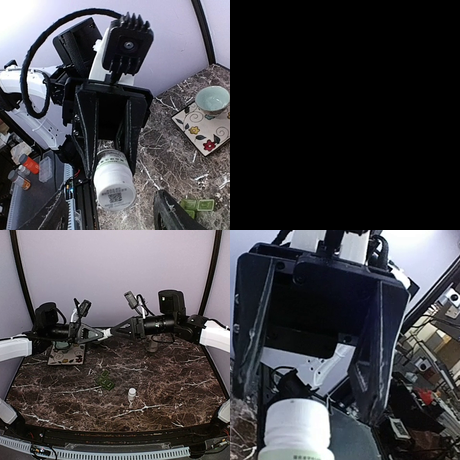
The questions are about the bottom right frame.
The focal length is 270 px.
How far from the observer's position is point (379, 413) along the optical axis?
0.12 m

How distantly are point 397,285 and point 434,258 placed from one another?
714 millimetres

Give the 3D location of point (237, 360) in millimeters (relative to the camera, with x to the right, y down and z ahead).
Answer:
(-45, 7, 105)

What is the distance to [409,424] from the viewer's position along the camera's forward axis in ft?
11.68

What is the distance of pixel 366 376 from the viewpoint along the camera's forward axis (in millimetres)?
152

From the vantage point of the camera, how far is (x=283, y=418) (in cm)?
9.4

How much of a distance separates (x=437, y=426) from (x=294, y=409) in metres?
4.07

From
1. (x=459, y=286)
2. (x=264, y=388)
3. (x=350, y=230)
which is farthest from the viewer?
(x=459, y=286)

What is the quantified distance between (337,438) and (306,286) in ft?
2.39

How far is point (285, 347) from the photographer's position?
18.1cm

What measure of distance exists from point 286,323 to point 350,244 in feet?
0.22

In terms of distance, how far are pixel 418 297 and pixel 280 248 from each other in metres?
0.73

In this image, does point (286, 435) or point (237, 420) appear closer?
point (286, 435)

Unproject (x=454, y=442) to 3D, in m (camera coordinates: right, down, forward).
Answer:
(1.743, 1.464, 3.720)

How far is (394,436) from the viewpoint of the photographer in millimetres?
3008

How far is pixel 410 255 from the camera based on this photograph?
756 millimetres

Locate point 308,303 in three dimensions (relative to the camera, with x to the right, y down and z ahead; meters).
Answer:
(-0.023, -0.027, 0.169)

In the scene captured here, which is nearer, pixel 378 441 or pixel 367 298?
pixel 367 298

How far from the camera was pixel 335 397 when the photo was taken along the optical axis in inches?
37.28

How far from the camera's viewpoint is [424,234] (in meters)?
0.73

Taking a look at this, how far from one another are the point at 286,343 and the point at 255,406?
509mm

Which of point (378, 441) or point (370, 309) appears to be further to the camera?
point (378, 441)

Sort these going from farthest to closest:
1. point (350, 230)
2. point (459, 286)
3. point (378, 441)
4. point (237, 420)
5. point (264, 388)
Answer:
point (378, 441)
point (459, 286)
point (264, 388)
point (237, 420)
point (350, 230)
